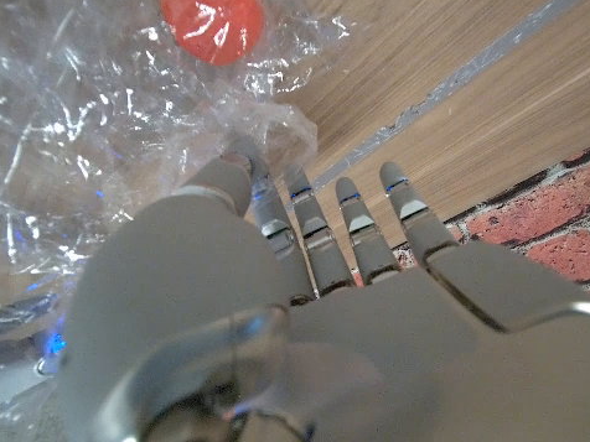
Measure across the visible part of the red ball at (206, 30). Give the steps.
Physical size ≈ 4.6 cm
Edges: (171, 30), (262, 30)
Size in pixels = 262 - 171 = 91 px
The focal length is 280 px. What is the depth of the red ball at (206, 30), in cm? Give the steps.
Depth = focal length × physical size / size in pixels = 280 × 4.6 / 91 = 14.2 cm
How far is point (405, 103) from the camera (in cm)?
23.1
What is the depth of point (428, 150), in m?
0.291
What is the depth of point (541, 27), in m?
0.203
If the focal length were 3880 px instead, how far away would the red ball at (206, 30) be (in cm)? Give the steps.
Depth = focal length × physical size / size in pixels = 3880 × 4.6 / 91 = 196.1 cm
